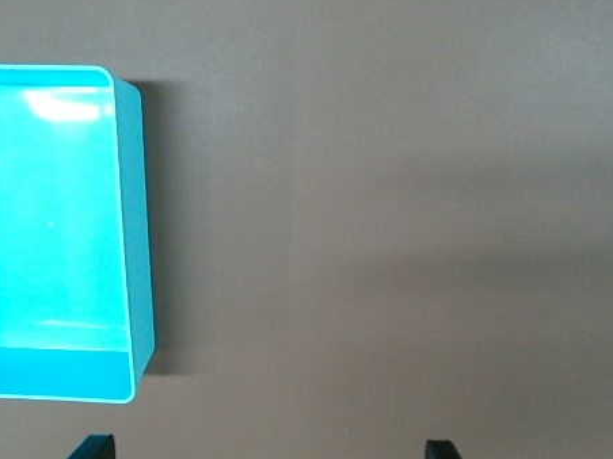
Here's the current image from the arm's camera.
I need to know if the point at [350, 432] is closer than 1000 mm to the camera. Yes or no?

yes

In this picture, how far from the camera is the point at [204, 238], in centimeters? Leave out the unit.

57.7

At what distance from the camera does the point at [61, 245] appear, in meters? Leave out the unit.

0.583

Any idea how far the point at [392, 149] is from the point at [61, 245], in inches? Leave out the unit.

14.8

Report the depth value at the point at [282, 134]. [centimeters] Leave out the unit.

55.5

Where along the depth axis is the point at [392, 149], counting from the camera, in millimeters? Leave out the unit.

555

